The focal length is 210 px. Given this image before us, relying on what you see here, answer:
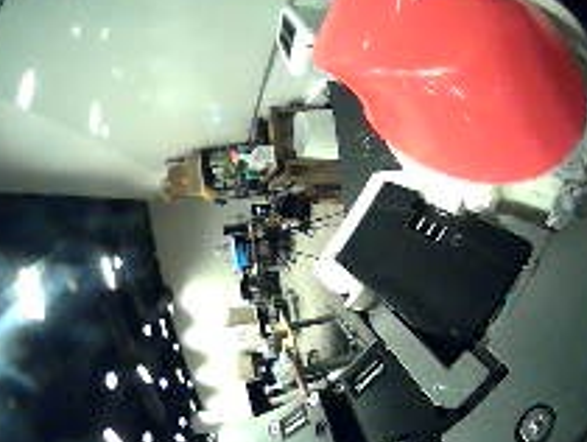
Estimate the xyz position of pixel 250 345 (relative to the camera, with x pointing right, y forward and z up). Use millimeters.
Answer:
(-1254, 5658, -3774)

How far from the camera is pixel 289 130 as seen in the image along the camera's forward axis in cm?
139.3

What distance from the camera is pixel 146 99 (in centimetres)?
97.6

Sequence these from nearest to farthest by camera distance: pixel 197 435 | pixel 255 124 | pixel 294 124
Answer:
1. pixel 294 124
2. pixel 255 124
3. pixel 197 435

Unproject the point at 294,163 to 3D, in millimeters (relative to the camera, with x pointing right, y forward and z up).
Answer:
(14, 1387, 378)

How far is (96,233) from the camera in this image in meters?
3.32

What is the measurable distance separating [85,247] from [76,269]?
537 mm

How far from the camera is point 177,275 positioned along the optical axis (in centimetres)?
575.0

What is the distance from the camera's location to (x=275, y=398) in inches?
54.07

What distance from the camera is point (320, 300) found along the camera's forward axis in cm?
312.4

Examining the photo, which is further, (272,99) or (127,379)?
(127,379)

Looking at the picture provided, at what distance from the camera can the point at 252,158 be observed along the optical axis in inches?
52.14

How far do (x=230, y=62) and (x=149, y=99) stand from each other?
549mm

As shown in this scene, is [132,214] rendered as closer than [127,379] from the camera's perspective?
No

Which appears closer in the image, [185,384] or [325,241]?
[325,241]

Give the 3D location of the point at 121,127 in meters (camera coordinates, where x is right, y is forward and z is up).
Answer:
(-1.222, 1.186, 0.739)

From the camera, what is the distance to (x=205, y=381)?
17.822ft

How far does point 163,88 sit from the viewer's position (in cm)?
93.3

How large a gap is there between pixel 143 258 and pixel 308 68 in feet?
21.01

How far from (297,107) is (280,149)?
1.070ft

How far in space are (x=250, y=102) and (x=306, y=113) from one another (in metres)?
0.44

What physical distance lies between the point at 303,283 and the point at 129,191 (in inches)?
169.40

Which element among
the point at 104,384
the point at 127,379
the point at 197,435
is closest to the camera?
the point at 104,384
